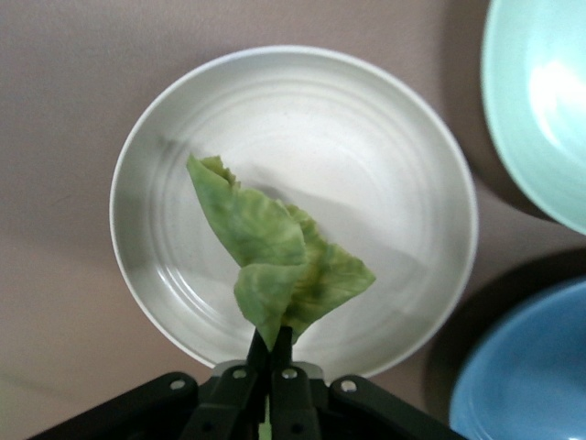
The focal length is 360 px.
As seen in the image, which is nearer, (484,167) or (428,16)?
(428,16)

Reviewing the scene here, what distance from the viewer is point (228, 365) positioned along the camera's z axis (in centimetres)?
12.6

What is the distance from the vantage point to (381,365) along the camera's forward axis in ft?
0.690

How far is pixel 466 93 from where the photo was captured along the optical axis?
181 mm

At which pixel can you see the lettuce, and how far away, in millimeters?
(275, 252), 146 millimeters

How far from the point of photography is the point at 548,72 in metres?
0.162

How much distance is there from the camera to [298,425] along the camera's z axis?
8.9cm

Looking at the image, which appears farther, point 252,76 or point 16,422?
point 16,422

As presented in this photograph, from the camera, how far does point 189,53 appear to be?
0.612ft

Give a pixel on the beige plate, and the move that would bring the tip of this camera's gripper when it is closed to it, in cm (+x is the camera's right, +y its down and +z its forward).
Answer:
(412, 137), offset (6.7, -10.4, 0.9)

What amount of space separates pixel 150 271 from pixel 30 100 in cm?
12.0

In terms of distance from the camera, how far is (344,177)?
0.194 metres

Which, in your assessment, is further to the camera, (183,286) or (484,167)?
(183,286)

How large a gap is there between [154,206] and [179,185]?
19 millimetres

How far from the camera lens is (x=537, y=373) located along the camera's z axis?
0.725 ft

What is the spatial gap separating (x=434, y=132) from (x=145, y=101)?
0.155 m

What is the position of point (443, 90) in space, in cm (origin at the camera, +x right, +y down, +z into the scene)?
(7.6, -6.9, 18.1)

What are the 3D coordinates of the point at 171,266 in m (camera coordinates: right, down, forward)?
(-0.076, 0.026, 0.218)

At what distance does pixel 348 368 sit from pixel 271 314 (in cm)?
10.6
